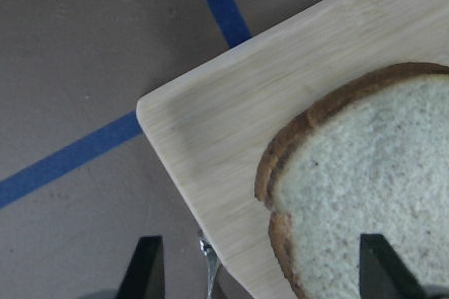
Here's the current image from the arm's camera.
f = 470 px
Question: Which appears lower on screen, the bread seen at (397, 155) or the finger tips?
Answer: the finger tips

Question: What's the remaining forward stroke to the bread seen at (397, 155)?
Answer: 21 millimetres

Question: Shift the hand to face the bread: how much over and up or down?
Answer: 53 millimetres to the right; 31 millimetres up

